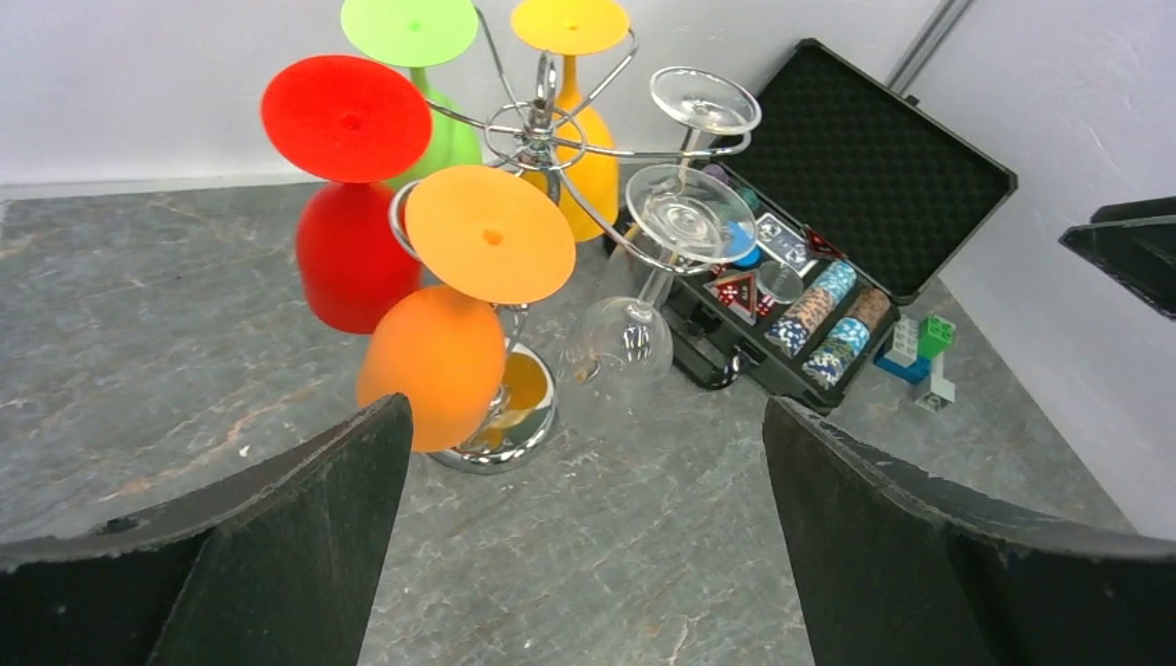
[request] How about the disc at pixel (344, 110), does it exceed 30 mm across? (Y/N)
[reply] Y
